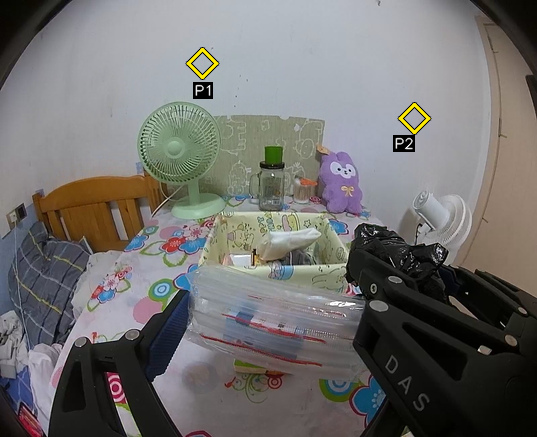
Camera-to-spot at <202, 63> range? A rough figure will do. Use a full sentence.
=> The photo places the spot at <202, 63> at a depth of 47 centimetres.
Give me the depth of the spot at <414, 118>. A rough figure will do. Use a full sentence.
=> The estimated depth of the spot at <414, 118> from the camera is 59 centimetres.
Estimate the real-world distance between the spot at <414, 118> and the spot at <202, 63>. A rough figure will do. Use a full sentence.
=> The actual distance between the spot at <414, 118> and the spot at <202, 63> is close to 83 centimetres.
